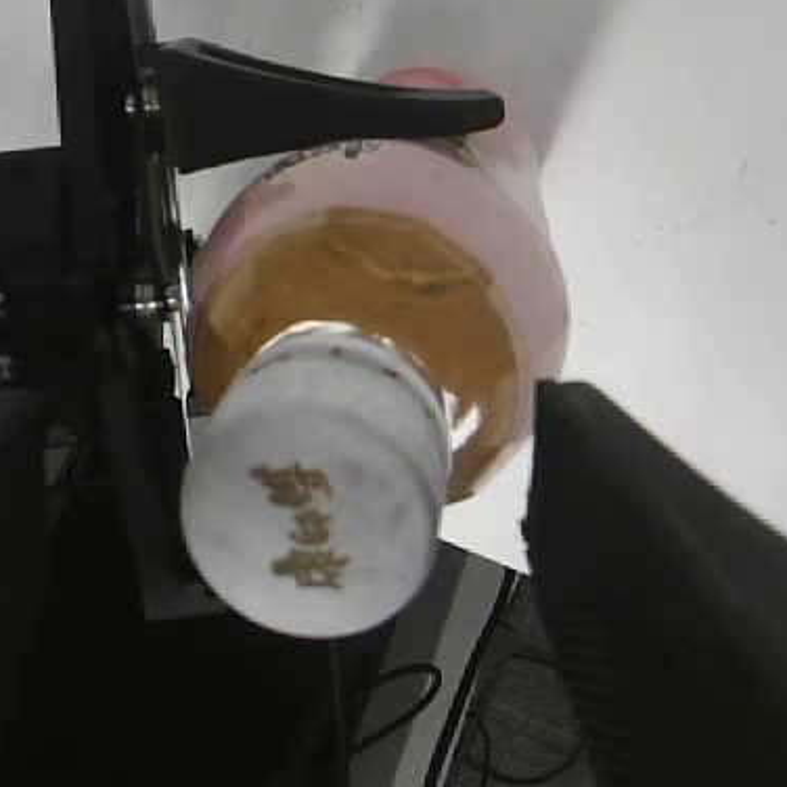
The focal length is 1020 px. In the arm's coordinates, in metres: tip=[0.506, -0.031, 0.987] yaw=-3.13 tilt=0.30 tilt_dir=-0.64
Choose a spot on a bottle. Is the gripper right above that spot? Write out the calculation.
Bottle: pixel (381, 315)
Going straight down, the gripper lands at: (290, 462)
Error right in the image ~ 0.007 m
Error up in the image ~ 0.012 m
Image right, in the arm's axes = (cos(yaw), sin(yaw)) = (cos(-3.13), sin(-3.13)) = (-1.000, -0.012)
Image up, in the arm's axes = (-sin(yaw), cos(yaw)) = (0.012, -1.000)
Move = error right * image right + error up * image up = 0.007 * (-1.000, -0.012) + 0.012 * (0.012, -1.000) = (-0.007, -0.012) m
Goal = tip + move = (0.506, -0.031) + (-0.007, -0.012) = (0.499, -0.043) m
Distance to move = sqrt((-0.007)**2 + (-0.012)**2) = 0.014 m
Lined up (within 0.02 m)? 0.014 < 0.02, so yes
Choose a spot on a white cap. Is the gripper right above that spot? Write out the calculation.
White cap: pixel (317, 482)
Going straight down, the gripper lands at: (290, 462)
Error right in the image ~ 0.005 m
Error up in the image ~ 0.004 m
Image right, in the arm's axes = (cos(yaw), sin(yaw)) = (cos(-3.13), sin(-3.13)) = (-1.000, -0.012)
Image up, in the arm's axes = (-sin(yaw), cos(yaw)) = (0.012, -1.000)
Move = error right * image right + error up * image up = 0.005 * (-1.000, -0.012) + 0.004 * (0.012, -1.000) = (-0.005, -0.004) m
Goal = tip + move = (0.506, -0.031) + (-0.005, -0.004) = (0.501, -0.035) m
Distance to move = sqrt((-0.005)**2 + (-0.004)**2) = 0.006 m
Lined up (within 0.02 m)? 0.006 < 0.02, so yes
